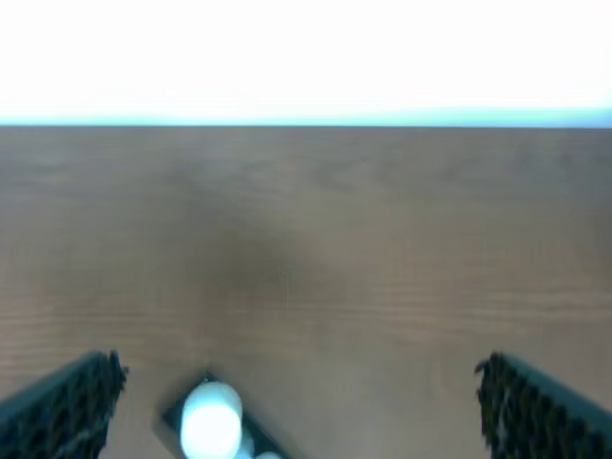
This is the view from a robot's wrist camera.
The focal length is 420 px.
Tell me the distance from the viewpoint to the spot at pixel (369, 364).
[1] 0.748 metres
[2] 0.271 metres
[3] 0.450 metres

3

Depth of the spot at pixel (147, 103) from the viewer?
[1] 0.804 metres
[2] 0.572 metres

2

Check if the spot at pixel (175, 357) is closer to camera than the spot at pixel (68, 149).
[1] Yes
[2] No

1

